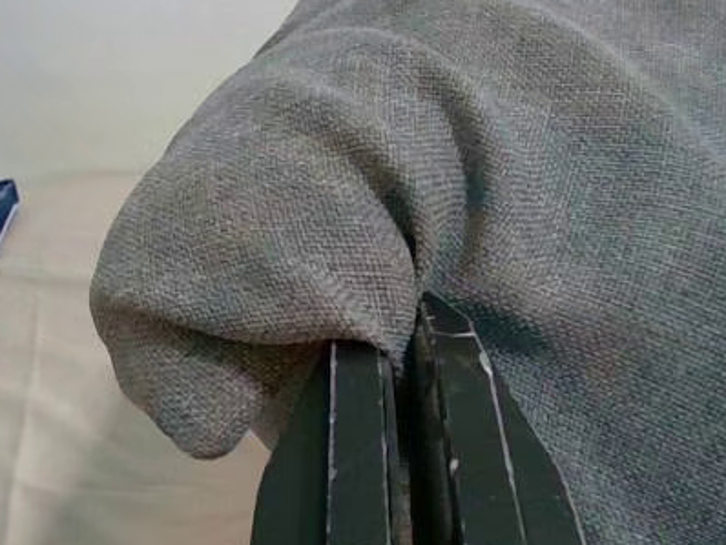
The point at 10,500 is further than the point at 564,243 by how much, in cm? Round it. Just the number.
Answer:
43
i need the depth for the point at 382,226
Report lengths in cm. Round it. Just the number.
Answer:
10
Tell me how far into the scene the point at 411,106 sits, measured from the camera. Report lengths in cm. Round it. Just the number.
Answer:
11
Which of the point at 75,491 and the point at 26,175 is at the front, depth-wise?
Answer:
point at 75,491
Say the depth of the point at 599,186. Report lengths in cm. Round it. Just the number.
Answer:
11
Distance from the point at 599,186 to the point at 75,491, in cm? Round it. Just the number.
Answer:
52
